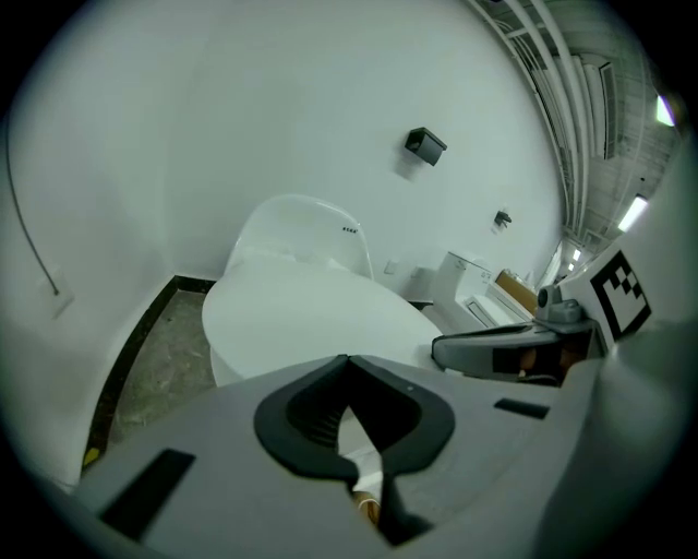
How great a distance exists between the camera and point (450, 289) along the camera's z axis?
867mm

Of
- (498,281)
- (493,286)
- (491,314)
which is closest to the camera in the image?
(491,314)

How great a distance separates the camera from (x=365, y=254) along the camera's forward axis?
21.29 inches

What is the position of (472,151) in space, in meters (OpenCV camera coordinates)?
(0.810, -0.812, 0.748)

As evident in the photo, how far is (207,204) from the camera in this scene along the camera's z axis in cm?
56.6

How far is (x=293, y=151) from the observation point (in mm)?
572

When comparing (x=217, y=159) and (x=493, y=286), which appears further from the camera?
(x=493, y=286)

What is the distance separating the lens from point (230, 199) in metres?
0.592

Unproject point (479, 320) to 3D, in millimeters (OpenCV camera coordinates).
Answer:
(673, 220, 692)

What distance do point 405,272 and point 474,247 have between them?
75.4cm

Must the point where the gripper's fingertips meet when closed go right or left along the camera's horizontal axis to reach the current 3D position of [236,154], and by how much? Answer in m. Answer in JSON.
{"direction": "left", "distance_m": 0.460}

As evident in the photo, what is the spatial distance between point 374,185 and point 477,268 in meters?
0.772

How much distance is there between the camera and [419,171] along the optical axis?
0.759m

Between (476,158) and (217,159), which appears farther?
(476,158)

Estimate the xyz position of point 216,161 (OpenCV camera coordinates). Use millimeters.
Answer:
(-538, -481, 488)

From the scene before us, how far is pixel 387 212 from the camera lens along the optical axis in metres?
0.840

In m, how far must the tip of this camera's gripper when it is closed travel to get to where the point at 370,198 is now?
0.810

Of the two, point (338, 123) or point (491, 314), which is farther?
point (491, 314)

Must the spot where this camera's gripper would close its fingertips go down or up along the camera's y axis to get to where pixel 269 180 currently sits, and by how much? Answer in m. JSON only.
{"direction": "up", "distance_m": 0.467}

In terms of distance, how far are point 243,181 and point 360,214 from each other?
563 mm

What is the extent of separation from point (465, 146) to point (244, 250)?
128.0 centimetres

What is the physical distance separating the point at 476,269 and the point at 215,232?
4.652 feet

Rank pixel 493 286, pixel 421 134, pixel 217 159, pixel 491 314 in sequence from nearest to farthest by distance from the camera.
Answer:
pixel 217 159 < pixel 421 134 < pixel 491 314 < pixel 493 286

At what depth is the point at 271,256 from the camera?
1.436 ft

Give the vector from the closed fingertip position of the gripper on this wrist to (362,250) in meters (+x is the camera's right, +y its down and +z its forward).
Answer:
(0.044, -0.142, 0.431)

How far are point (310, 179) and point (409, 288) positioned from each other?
3.281 ft

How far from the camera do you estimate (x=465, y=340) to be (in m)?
0.106
